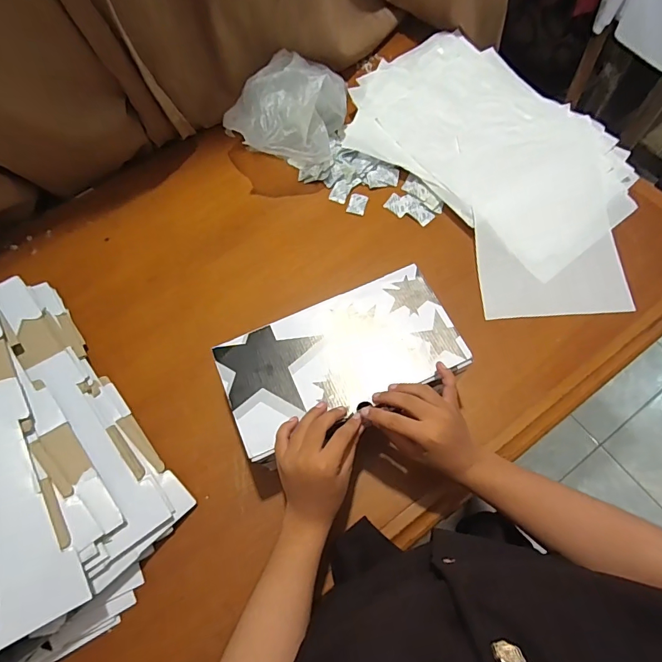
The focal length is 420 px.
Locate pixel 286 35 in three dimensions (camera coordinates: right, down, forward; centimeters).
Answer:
(-7.0, -46.5, 68.0)

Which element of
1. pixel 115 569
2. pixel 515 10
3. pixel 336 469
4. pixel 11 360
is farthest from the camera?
pixel 515 10

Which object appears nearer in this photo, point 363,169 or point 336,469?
point 336,469

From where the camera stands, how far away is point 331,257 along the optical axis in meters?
0.688

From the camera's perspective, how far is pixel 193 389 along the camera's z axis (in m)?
0.600

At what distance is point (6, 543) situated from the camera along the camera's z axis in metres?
0.433

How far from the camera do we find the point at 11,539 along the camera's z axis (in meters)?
0.435

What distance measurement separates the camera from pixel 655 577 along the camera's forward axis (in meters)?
0.313

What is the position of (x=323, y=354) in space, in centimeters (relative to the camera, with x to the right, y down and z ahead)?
(-0.9, 2.9, 50.4)

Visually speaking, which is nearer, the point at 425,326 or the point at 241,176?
the point at 425,326

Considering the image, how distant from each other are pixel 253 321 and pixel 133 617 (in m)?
0.403

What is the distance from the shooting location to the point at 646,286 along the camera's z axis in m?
0.615

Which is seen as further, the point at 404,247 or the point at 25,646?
the point at 404,247

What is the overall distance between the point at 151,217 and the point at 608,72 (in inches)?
55.40

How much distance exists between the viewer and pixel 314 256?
686mm

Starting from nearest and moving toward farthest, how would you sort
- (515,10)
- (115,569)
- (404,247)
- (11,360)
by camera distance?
1. (115,569)
2. (11,360)
3. (404,247)
4. (515,10)

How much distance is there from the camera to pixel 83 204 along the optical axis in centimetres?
75.7

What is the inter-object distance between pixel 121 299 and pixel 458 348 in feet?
1.657

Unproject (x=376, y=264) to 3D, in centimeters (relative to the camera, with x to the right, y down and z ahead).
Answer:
(7.3, -10.7, 68.2)

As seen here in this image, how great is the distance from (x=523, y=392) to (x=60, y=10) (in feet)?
2.485

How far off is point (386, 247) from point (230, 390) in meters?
0.351

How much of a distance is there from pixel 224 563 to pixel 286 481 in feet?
0.577

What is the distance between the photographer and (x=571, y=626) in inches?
8.13
